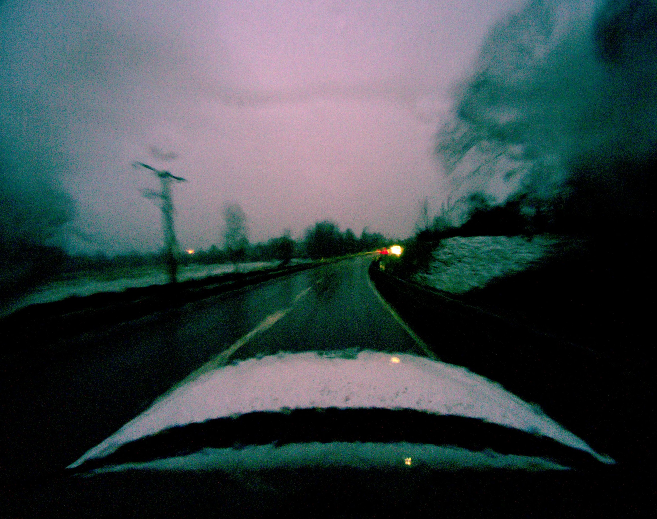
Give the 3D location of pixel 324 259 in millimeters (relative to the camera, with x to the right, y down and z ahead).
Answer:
(-1407, 249, 40559)

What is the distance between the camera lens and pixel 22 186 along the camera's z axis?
8261 millimetres

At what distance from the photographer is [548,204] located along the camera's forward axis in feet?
43.8

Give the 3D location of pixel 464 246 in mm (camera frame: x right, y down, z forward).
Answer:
(12928, -1090, 24221)

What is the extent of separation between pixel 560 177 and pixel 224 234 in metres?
21.8

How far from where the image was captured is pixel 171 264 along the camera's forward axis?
19.4m

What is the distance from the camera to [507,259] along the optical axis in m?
21.2

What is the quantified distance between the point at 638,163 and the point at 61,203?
57.8 ft

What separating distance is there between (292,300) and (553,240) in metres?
8.40

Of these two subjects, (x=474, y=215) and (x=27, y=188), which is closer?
(x=27, y=188)

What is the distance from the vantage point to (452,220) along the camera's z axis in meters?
34.1

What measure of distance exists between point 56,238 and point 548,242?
16.0m

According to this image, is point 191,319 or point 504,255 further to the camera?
point 504,255

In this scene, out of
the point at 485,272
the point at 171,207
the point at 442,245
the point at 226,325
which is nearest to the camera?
the point at 226,325

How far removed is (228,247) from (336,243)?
44.8 meters

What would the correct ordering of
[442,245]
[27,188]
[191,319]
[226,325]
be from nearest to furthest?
[226,325] < [191,319] < [27,188] < [442,245]

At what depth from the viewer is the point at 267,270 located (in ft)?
56.3

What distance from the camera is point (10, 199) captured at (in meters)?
7.52

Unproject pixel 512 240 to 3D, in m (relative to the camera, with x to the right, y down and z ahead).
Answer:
(16.46, -1.62, 22.58)

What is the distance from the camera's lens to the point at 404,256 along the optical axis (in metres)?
35.2

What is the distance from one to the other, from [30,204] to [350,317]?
10.4 metres

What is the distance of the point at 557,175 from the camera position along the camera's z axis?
21.6 ft

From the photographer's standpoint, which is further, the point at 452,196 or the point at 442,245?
the point at 442,245
